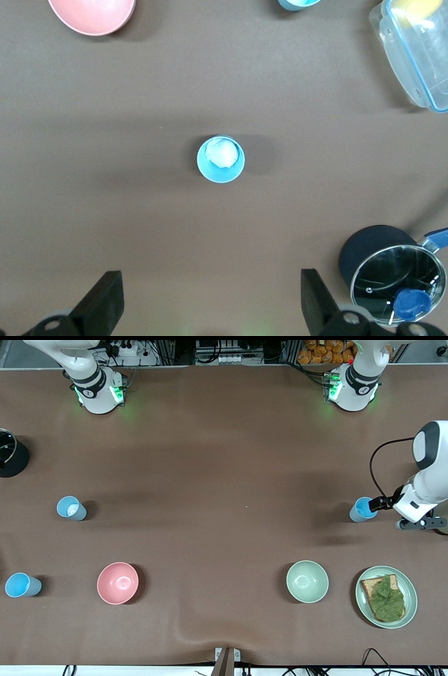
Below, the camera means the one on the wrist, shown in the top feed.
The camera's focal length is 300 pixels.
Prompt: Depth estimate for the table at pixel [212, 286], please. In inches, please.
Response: 25.6 in

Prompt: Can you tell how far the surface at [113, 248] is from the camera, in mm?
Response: 633 mm

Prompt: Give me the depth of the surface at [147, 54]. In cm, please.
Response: 52.2 cm

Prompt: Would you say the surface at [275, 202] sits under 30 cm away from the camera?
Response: no

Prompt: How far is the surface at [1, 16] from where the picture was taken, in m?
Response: 0.516 m

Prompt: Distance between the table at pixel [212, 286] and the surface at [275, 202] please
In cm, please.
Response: 23.2 cm

